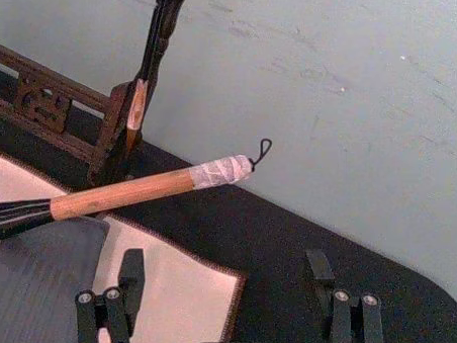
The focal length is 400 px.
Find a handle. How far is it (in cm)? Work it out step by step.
Position in the image: (232, 170)
Edge pixels: (51, 208), (250, 166)
Span in the image = sqrt((250 - 51)^2 + (208 - 166)^2) = 203 px
Physical span ≈ 11.5 cm
Distance = focal length * physical span / span in the image = 400 * 11.5 / 203 = 22.7 cm
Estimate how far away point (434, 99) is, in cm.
39.2
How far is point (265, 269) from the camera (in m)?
0.361
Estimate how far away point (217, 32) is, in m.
0.427
